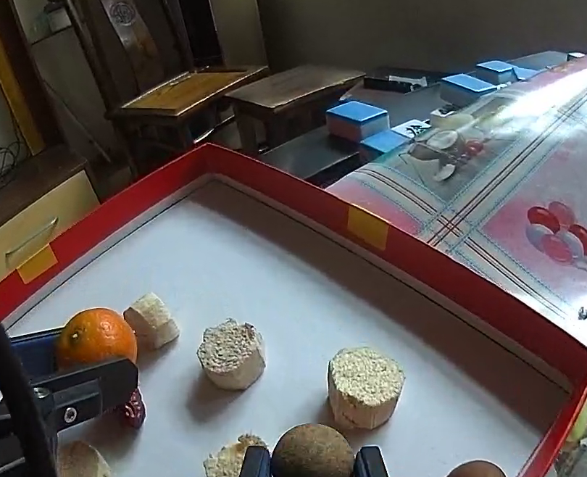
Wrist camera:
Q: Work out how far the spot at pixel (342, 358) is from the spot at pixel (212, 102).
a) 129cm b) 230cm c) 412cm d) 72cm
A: a
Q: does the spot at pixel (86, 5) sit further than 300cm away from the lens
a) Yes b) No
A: b
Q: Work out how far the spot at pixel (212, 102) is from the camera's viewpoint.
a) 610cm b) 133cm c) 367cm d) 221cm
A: b
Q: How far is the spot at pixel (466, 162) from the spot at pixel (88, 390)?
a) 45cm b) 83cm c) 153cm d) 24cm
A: d
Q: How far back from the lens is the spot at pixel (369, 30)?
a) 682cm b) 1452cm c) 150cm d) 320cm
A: c
